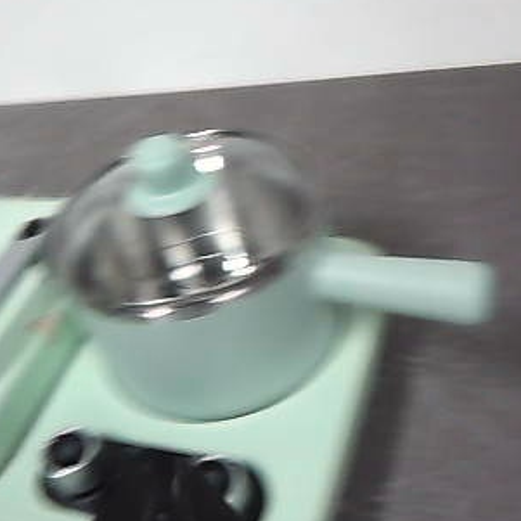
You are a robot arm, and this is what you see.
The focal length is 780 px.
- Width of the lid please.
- I'd say 0.14 m.
